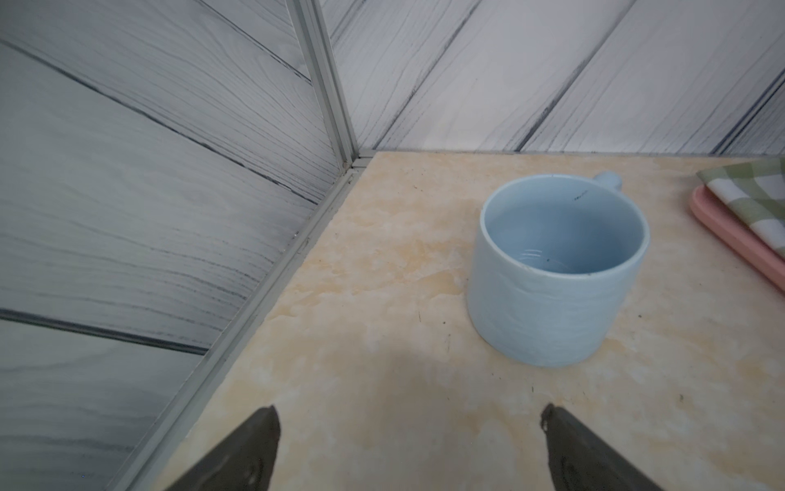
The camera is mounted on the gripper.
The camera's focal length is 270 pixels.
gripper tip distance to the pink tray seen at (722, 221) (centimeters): 32.8
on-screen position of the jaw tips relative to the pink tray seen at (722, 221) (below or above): below
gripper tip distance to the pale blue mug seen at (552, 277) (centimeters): 9.8
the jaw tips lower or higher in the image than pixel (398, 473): higher
